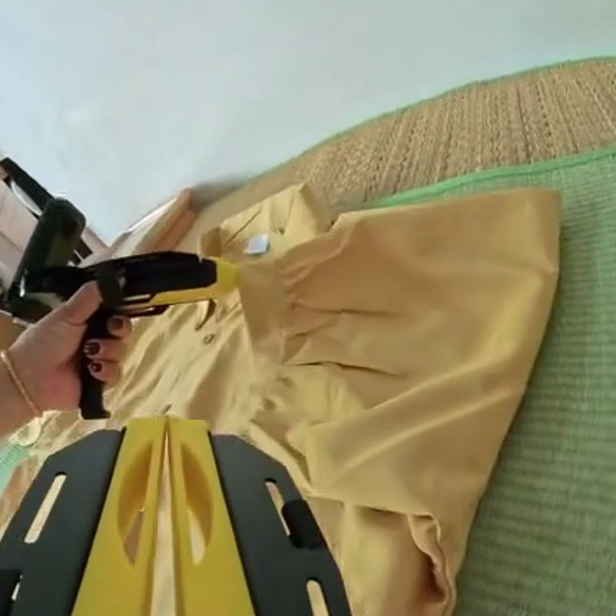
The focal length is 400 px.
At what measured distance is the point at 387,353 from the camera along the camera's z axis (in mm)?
284

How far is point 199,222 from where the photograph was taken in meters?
0.915

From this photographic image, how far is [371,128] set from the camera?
2.270 ft

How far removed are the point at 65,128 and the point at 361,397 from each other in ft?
3.673

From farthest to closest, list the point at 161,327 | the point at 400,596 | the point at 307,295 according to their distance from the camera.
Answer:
the point at 161,327, the point at 307,295, the point at 400,596

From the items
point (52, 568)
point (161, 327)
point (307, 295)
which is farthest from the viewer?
point (161, 327)

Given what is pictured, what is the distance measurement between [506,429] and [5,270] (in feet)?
8.033

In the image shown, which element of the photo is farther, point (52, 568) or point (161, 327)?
point (161, 327)

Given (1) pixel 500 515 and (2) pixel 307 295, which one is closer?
(1) pixel 500 515

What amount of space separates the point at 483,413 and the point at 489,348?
52 millimetres

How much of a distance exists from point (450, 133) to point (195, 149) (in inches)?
23.53

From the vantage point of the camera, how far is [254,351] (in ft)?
1.176

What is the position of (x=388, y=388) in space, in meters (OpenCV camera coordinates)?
(0.053, 0.049, 0.261)

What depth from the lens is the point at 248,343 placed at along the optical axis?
39.4cm

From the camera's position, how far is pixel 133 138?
36.70 inches

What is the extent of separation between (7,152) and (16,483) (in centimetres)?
117.1

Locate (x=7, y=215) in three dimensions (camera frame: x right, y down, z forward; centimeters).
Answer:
(-134.5, -53.5, 156.3)

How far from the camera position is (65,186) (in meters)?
1.150

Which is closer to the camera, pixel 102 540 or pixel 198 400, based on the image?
pixel 102 540

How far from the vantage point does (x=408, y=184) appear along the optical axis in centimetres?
48.3

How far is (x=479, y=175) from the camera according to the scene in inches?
16.53

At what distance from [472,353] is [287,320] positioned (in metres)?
0.158

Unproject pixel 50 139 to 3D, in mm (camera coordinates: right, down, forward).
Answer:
(-688, -546, 1001)
